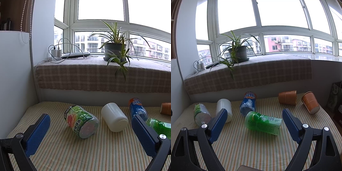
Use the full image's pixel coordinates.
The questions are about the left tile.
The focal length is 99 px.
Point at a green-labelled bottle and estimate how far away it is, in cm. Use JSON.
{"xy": [81, 121], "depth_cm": 26.0}
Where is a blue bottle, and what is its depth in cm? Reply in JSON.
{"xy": [137, 110], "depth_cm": 32.8}
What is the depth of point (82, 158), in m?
0.216
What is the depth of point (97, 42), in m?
1.090
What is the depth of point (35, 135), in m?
0.071
